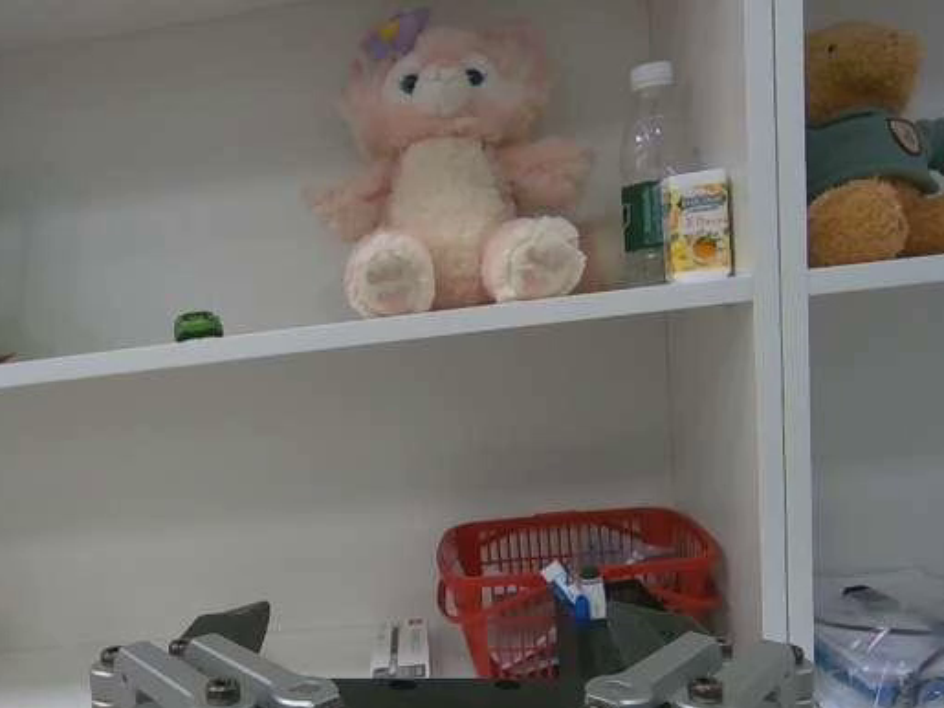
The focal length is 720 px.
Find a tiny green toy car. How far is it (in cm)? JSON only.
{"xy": [197, 325], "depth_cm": 59.6}
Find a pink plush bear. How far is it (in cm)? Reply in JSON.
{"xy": [451, 171], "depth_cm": 61.6}
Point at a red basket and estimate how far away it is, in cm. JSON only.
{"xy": [576, 584], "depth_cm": 57.8}
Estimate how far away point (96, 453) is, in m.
0.832
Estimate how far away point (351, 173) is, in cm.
74.7
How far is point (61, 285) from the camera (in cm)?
80.0
